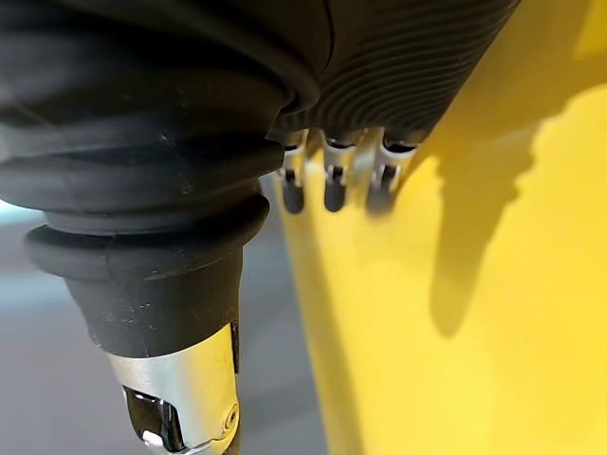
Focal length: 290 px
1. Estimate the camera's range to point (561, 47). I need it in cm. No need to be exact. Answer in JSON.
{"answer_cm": 11}
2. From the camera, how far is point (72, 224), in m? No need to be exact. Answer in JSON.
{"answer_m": 0.05}
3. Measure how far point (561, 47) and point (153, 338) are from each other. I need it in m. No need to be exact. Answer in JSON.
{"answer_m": 0.18}
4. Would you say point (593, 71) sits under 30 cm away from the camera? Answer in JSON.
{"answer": true}
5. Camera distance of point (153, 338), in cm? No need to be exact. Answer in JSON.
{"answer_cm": 7}
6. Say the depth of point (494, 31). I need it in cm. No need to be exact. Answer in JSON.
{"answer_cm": 7}
